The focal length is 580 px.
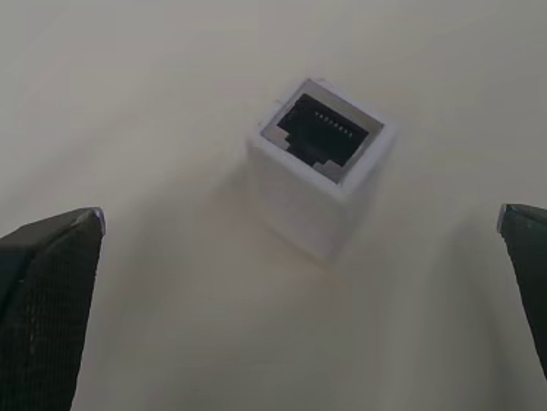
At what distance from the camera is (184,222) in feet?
0.391

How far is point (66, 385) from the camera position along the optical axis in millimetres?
81

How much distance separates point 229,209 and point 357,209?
0.028m

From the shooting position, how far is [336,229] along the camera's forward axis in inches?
4.06

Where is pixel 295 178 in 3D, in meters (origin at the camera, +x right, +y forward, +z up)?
(0.004, 0.097, 0.005)

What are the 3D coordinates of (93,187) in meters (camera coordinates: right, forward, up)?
(-0.038, 0.122, 0.004)

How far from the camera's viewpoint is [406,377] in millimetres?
107

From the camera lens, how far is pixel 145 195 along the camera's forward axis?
12.1 cm

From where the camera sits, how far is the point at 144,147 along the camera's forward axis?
0.412 feet

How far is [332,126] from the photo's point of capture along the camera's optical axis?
0.330ft

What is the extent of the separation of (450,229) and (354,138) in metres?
0.034

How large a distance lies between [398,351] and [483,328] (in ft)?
0.054

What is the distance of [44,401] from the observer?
0.242 ft

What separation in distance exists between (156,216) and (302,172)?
39mm

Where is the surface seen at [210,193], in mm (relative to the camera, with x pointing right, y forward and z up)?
(-13, 122, 3)

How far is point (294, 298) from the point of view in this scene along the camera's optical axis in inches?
4.49

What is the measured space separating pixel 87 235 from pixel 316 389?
49mm

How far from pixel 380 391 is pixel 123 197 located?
0.063 m
